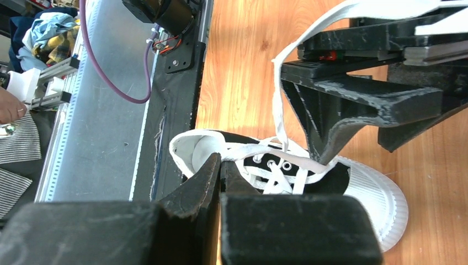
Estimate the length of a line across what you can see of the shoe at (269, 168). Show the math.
Actual span ≈ 23.0 cm
Endpoints: (179, 134), (406, 220)
Span in the image = sqrt((406 - 179)^2 + (220 - 134)^2) = 243 px
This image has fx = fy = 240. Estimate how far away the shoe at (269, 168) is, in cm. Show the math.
Distance from the camera = focal length * actual span / span in the image = 240 * 23.0 / 243 = 22.7 cm
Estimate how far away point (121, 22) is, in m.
0.631
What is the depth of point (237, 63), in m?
0.370
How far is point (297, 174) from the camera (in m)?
0.219
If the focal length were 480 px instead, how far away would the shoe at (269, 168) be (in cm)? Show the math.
Distance from the camera = focal length * actual span / span in the image = 480 * 23.0 / 243 = 45.4 cm
